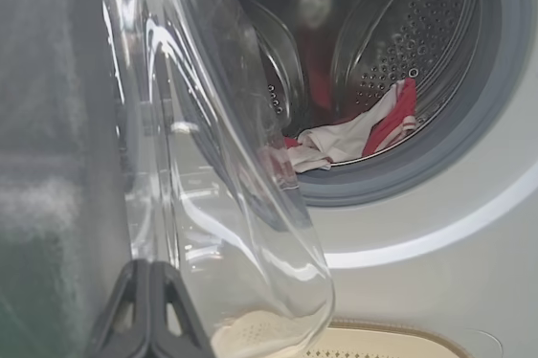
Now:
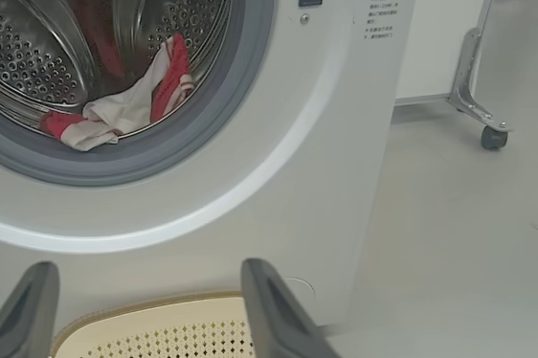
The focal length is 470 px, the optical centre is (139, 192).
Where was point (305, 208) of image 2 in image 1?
[515, 265]
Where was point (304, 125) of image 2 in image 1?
[532, 183]
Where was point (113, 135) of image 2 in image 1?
[326, 162]
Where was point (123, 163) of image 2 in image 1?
[332, 188]
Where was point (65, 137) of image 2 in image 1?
[288, 157]
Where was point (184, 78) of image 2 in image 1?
[408, 118]
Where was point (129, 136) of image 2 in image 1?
[341, 165]
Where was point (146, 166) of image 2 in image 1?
[358, 193]
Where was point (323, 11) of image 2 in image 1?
out of view
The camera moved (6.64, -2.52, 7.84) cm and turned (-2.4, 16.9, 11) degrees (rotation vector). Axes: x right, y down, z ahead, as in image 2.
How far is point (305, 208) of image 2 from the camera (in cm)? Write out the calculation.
In image 1: (515, 265)
Lens distortion: too large to triangulate
Depth by eye ≈ 49.7 cm
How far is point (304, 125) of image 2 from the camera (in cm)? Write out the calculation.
In image 1: (532, 183)
Lens distortion: too large to triangulate
Depth by eye ≈ 44.8 cm
